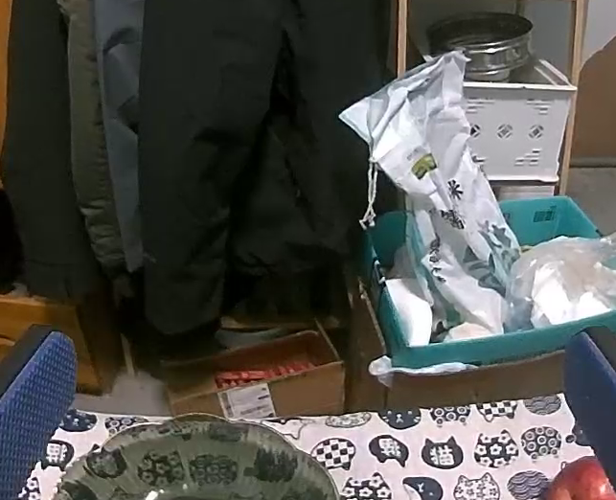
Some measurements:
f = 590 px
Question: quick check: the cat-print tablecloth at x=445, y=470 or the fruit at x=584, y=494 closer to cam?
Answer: The fruit

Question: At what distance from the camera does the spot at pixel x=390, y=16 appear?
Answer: Approx. 82.2 centimeters

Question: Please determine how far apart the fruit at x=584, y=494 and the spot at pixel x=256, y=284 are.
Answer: Approx. 75.6 centimeters

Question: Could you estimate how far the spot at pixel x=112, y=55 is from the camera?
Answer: Approx. 59.4 centimeters

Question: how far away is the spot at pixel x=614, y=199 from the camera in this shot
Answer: Approx. 163.2 centimeters

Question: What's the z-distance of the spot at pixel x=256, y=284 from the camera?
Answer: Approx. 108.0 centimeters

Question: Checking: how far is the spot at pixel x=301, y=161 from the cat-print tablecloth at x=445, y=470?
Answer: Approx. 41.4 centimeters

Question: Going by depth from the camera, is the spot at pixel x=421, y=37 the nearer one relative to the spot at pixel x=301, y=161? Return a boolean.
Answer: False

